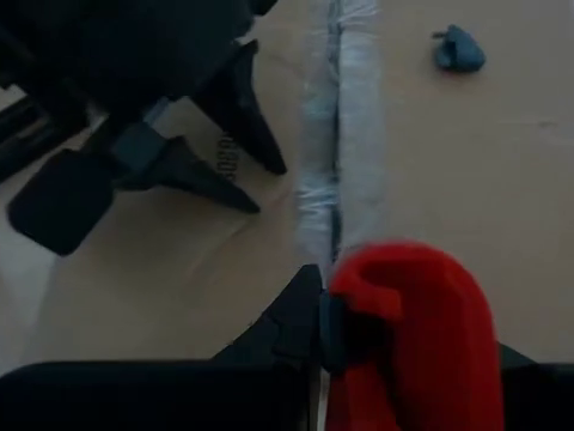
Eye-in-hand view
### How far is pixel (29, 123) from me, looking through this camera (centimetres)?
48.1 centimetres

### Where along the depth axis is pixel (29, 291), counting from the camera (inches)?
16.0 inches

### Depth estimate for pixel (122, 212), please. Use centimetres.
24.2 centimetres

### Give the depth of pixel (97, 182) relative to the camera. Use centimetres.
16.8 centimetres

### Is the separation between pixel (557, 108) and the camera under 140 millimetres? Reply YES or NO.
NO

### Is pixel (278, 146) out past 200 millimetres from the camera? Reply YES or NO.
YES

